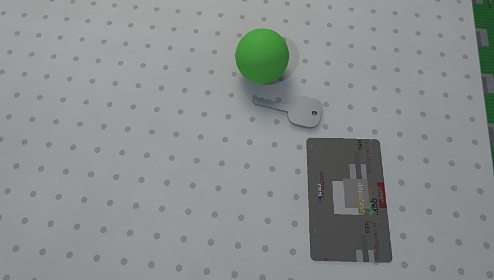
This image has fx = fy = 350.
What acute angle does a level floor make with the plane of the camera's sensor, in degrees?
~19°.
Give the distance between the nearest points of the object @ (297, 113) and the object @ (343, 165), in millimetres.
~7 millimetres.
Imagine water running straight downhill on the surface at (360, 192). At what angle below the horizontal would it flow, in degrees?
~0°.
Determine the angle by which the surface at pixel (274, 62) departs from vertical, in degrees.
~39°.
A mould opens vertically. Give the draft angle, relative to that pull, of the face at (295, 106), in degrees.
~90°.
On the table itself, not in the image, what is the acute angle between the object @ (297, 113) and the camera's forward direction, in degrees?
~76°.
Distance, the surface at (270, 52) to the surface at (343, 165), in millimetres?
~96 millimetres.
